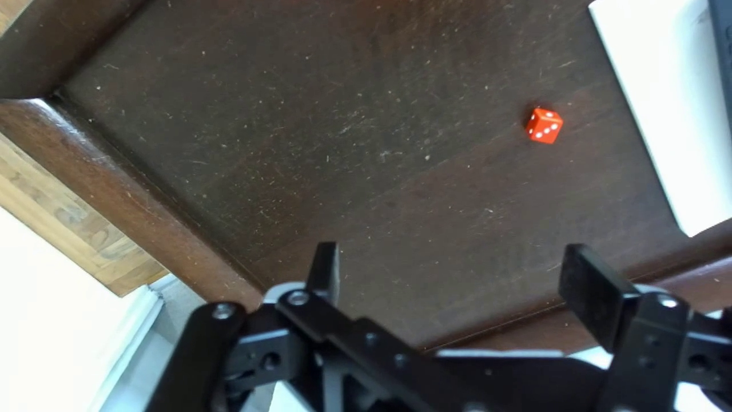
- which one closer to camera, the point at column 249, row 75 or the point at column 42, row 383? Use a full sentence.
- Of the point at column 249, row 75 and the point at column 42, row 383, the shallower in depth is the point at column 249, row 75.
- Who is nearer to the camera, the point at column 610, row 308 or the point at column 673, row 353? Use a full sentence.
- For the point at column 610, row 308 versus the point at column 673, row 353, closer to the camera is the point at column 673, row 353.
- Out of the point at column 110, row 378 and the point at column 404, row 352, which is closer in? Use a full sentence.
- Weighing the point at column 110, row 378 against the point at column 404, row 352 for camera distance, the nearer is the point at column 404, row 352.
